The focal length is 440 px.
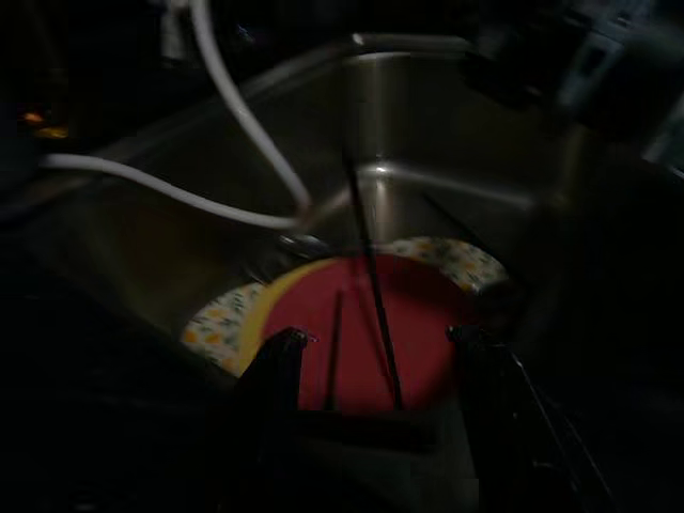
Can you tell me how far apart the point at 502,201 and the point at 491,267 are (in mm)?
126

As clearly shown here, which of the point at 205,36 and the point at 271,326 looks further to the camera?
the point at 271,326

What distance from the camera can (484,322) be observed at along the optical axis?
472 mm

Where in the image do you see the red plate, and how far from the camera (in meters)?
(363, 342), 0.436 meters

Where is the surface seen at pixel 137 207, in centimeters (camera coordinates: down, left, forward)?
(-4.5, 19.5, 40.0)

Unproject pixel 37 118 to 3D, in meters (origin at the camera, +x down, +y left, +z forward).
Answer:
(-0.118, 0.266, 0.367)

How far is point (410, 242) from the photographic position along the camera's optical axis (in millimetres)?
579

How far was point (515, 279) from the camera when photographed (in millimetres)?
517

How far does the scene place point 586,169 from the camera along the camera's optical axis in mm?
531

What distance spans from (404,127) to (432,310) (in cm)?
30.4

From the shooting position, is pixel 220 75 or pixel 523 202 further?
pixel 523 202

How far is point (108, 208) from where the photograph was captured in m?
0.378

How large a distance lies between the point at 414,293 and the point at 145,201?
28.8 centimetres

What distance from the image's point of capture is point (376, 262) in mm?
512

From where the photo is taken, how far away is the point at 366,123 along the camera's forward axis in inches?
24.92

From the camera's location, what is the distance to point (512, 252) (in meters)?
0.553

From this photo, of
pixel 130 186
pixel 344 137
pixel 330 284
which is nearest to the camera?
pixel 130 186

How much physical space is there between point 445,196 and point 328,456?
0.555 m
